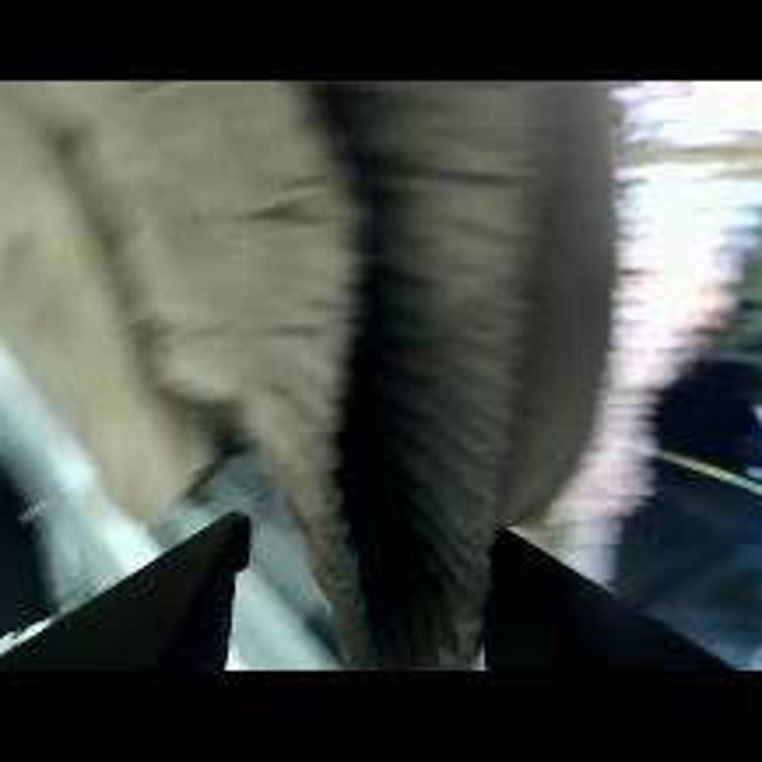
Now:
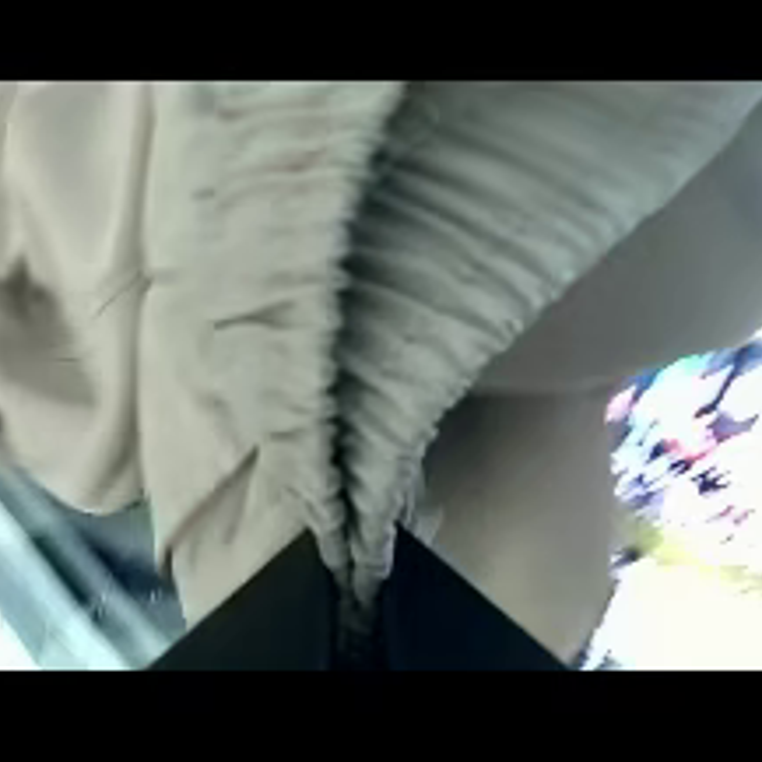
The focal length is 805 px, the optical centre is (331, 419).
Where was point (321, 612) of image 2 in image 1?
on the gripper
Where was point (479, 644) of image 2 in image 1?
on the gripper
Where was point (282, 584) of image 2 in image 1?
on the gripper
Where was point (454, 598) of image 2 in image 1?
on the gripper
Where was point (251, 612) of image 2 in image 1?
on the gripper
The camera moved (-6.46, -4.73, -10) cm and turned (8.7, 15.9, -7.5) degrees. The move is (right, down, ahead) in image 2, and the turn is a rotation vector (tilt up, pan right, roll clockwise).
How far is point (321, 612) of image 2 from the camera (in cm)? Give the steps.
Same point in image 1: it moves with the camera, so can't triangulate
Depth ≈ 12.0 cm
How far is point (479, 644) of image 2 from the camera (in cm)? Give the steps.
Same point in image 1: it moves with the camera, so can't triangulate
Depth ≈ 10.8 cm
